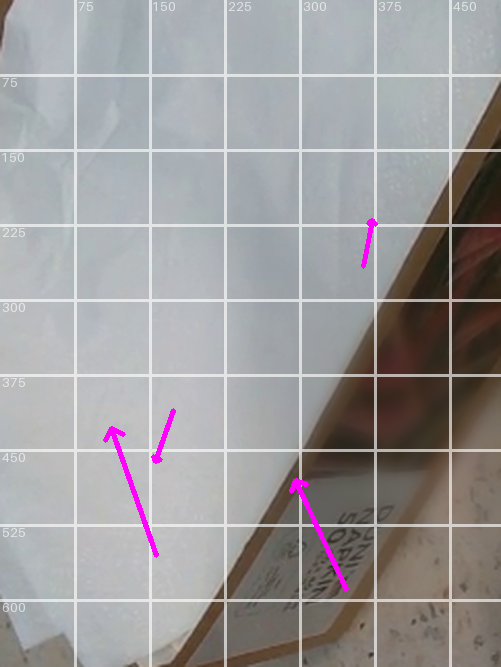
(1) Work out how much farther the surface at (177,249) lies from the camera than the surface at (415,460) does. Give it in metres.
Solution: 0.046
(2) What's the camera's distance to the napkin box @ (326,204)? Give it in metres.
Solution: 0.182
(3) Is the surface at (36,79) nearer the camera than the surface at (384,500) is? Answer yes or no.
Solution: No.
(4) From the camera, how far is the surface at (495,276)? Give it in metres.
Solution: 0.148
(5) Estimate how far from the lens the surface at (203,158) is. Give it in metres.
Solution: 0.213
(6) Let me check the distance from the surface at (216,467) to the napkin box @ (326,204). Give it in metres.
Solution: 0.064
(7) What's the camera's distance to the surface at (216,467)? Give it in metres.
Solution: 0.182
